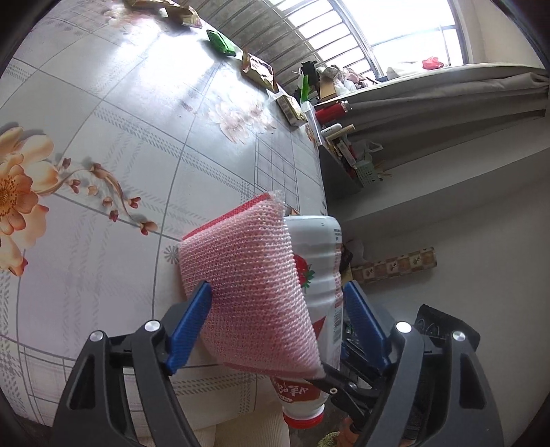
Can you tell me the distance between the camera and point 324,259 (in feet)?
0.434

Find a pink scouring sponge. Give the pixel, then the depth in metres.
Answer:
(251, 292), 0.102 metres

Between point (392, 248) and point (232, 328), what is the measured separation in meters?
1.861

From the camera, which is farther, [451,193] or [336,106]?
[451,193]

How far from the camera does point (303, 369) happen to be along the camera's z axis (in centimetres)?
9.4

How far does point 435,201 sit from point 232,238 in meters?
1.540

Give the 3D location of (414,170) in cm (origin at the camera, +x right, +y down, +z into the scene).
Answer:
(94.4, -41.7, 116.4)

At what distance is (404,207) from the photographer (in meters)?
1.230

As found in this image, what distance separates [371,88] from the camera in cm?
84.1

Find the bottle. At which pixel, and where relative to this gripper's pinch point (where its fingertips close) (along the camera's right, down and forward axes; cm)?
(320, 275), offset (2.9, -0.7, 0.1)

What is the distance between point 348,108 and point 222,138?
96.0cm

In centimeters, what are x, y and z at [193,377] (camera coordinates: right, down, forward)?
(-6.1, 10.9, 12.3)

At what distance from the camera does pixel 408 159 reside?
119.5 cm

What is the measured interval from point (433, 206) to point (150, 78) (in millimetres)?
1642

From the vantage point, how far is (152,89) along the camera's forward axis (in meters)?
0.158

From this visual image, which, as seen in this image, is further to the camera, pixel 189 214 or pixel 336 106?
pixel 336 106

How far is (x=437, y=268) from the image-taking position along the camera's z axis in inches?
53.07

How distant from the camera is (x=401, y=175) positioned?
1219mm

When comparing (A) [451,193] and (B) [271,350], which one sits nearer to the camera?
(B) [271,350]
